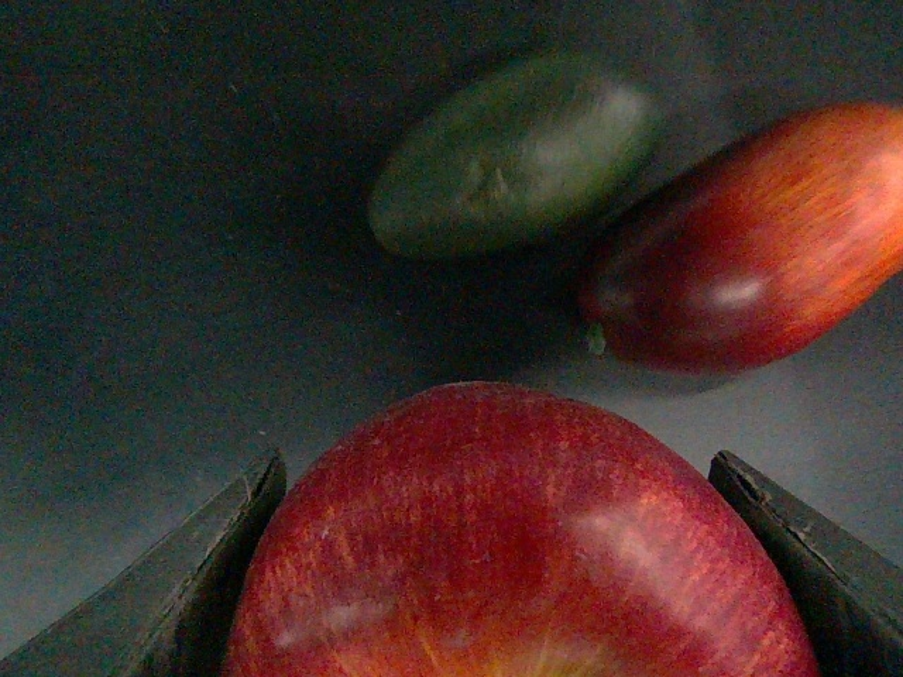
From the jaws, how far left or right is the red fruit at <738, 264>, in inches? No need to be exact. 3 right
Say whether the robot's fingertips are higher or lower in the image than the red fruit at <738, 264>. Lower.
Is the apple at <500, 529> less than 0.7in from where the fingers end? No.
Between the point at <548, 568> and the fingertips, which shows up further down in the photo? The point at <548, 568>.
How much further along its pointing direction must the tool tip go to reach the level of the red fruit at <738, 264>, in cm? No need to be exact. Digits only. 7
